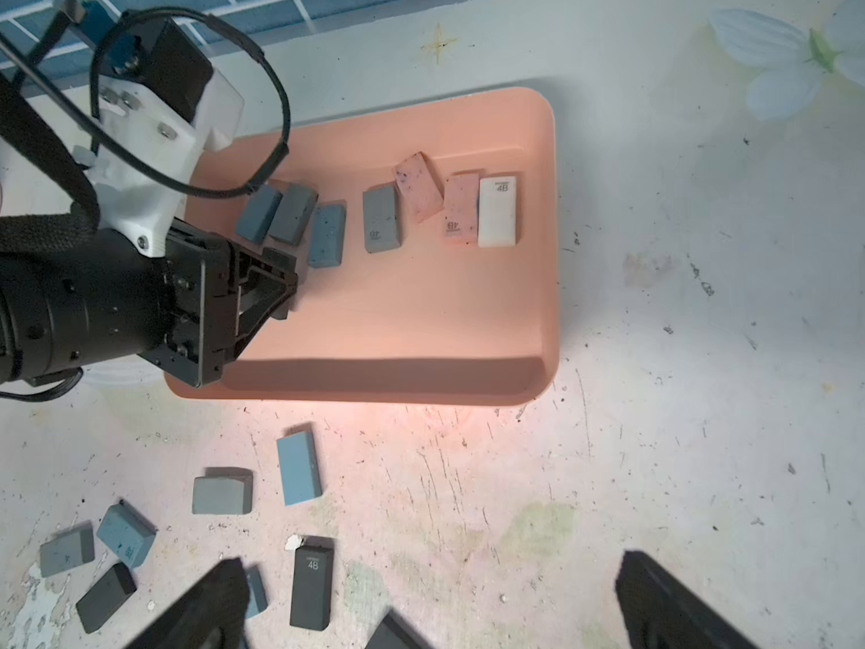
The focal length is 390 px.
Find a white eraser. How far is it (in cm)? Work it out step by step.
Pixel: (495, 187)
Opposite edges: (497, 177), (497, 246)
Apparent span = 246 − 177 = 69 px
Real span ≈ 4.8 cm
Depth = focal length × real span ÷ apparent span = 390 × 4.8 ÷ 69 = 27.1 cm
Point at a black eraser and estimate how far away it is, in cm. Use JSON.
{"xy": [312, 578], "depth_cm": 25.7}
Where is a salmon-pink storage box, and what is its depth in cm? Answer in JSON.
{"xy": [431, 323], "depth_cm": 27.6}
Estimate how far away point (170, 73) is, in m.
0.157
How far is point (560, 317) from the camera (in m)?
0.254
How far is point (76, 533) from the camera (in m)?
0.313
